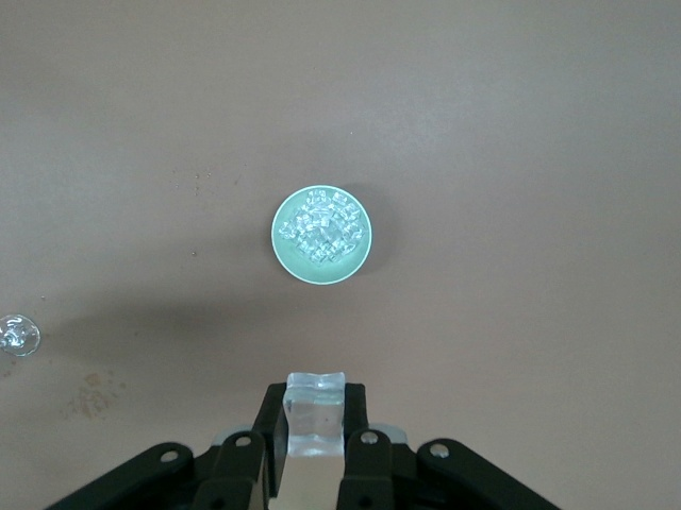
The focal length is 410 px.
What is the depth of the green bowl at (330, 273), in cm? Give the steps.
Actual size ~ 13.5 cm
Opposite edges: (271, 234), (371, 234)
Size in pixels = 371 - 271 = 100 px
Depth = focal length * actual size / size in pixels = 410 * 13.5 / 100 = 55.4 cm
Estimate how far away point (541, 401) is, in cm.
64.4
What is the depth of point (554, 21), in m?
0.531
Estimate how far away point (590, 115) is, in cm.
55.4
